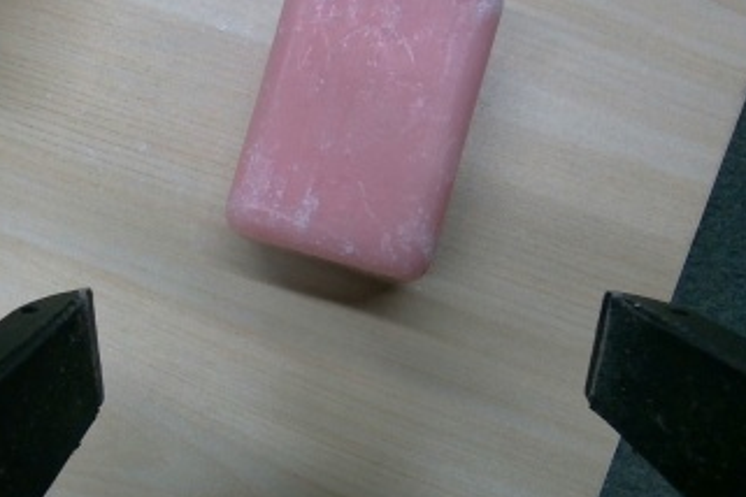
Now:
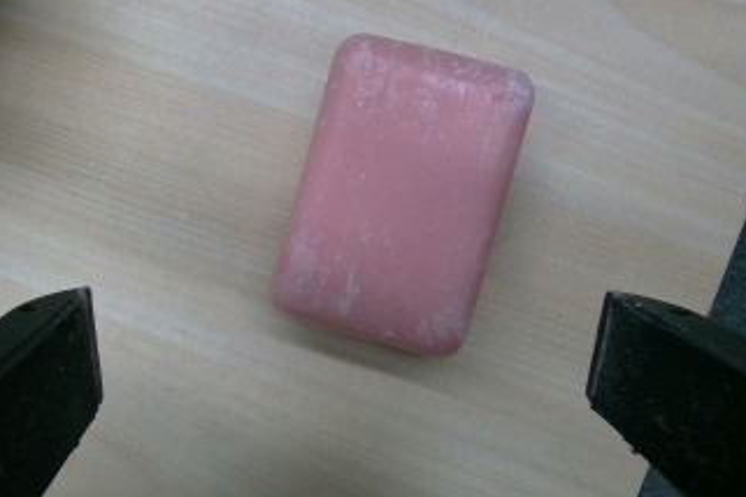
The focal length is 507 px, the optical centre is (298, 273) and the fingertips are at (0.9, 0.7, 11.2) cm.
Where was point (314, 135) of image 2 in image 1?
[273, 44]
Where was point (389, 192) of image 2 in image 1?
[350, 98]
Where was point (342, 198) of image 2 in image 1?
[300, 105]
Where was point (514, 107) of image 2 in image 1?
[481, 9]
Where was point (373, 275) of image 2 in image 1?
[332, 185]
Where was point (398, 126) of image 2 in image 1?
[358, 30]
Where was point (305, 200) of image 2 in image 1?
[262, 109]
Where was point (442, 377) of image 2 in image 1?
[413, 312]
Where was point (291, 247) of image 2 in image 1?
[247, 158]
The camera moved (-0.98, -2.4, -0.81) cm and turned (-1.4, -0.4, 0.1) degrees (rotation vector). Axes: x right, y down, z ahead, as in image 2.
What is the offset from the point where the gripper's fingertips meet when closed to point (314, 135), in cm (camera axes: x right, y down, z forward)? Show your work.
Match in image 1: (273, 44)
Lens distortion: small
Without the rotation = (273, 44) rotated by (1.4, 0.4, -0.1) degrees = (276, 29)
Disparity in y = 29 - 135 = -106 px
Pixels from centre = 29 - 273 = -244 px
Depth = (focal length * move down - pixels from centre * move ahead) / disparity = (507 * (-2.4) - (-244) * (-0.81)) / (-106) = (-1216.8 - 197.64) / (-106) = -1414.44 / (-106) = 13.3 cm
Right of the camera = (x - centre x) * depth / focal length = (314 - 298) * 13.3 / 507 = 0.4 cm
Down from the camera = (y - centre y) * depth / focal length = (135 - 273) * 13.3 / 507 = -3.6 cm
Offset = (right, down, depth) - fingertips = (0.4, -3.6, 13.3) - (0.9, 0.7, 11.2) = (-0.5, -4.3, 2.1) cm
If I closed now, would that point be between the fingertips? no
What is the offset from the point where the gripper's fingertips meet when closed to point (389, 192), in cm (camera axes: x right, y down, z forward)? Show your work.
Match in image 1: (350, 98)
Lens distortion: small
Without the rotation = (350, 98) rotated by (1.4, 0.4, -0.1) degrees = (354, 84)
Disparity in y = 84 - 192 = -108 px
Pixels from centre = 84 - 273 = -189 px
Depth = (focal length * move down - pixels from centre * move ahead) / disparity = (507 * (-2.4) - (-189) * (-0.81)) / (-108) = (-1216.8 - 153.09) / (-108) = -1369.89 / (-108) = 12.7 cm
Right of the camera = (x - centre x) * depth / focal length = (389 - 298) * 12.7 / 507 = 2.3 cm
Down from the camera = (y - centre y) * depth / focal length = (192 - 273) * 12.7 / 507 = -2.0 cm
Offset = (right, down, depth) - fingertips = (2.3, -2.0, 12.7) - (0.9, 0.7, 11.2) = (1.4, -2.7, 1.5) cm
If I closed now, would that point be between the fingertips? no
